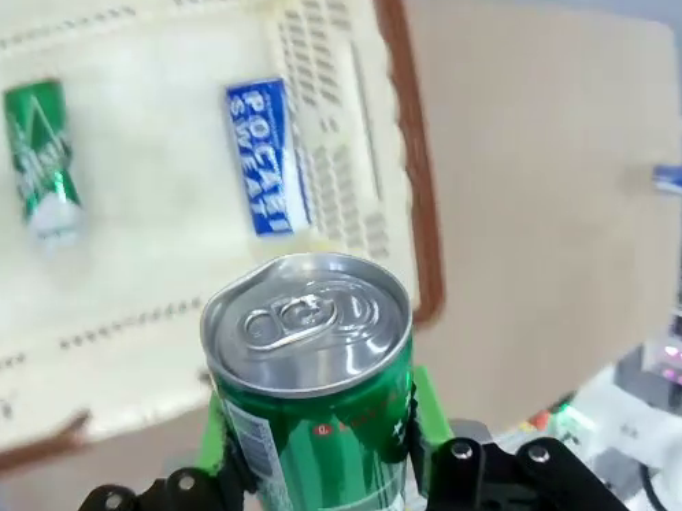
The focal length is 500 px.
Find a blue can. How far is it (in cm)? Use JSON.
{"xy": [258, 102], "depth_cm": 38.8}
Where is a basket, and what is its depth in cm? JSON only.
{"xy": [11, 354], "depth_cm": 36.1}
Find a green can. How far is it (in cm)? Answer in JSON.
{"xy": [306, 340], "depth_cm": 12.0}
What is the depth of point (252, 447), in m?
0.123
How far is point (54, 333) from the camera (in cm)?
39.1
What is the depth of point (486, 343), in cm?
61.3
